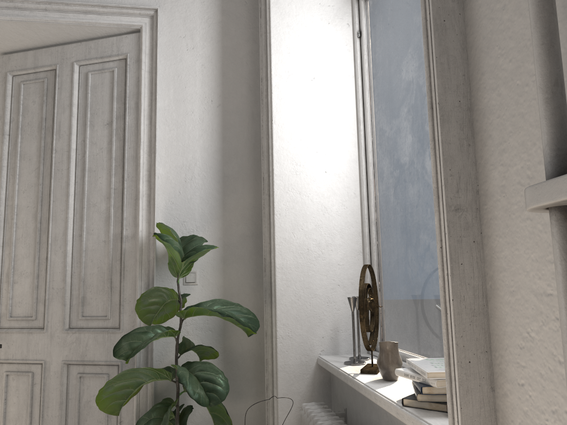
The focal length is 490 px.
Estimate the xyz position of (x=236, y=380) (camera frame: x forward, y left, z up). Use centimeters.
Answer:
(270, 26, -90)

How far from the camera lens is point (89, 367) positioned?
273 cm

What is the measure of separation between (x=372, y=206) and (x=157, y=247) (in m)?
1.20

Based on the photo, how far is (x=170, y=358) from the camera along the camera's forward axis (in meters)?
2.66

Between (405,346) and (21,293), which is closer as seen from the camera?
(405,346)

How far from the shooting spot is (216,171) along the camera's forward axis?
285cm

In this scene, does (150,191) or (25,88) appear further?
(25,88)

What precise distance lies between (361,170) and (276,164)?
45 cm

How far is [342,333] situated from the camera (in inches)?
96.7

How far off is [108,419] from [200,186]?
1.37m

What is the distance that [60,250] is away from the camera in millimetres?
2853

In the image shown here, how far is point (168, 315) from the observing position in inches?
103

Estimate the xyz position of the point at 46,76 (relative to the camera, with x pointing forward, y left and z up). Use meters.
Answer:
(3.07, 1.48, 0.88)

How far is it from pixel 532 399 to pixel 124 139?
2.72 metres

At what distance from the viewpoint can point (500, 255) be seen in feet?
1.83

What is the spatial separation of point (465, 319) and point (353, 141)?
2103 mm

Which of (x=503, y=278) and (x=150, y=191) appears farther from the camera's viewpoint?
(x=150, y=191)

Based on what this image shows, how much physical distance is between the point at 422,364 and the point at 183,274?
133 centimetres

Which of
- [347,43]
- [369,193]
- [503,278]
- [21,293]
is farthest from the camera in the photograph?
[21,293]

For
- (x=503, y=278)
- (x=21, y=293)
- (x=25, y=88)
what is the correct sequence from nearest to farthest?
1. (x=503, y=278)
2. (x=21, y=293)
3. (x=25, y=88)

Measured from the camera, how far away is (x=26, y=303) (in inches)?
114

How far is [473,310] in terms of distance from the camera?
580 millimetres

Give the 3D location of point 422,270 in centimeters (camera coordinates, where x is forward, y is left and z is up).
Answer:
(195, -55, -21)
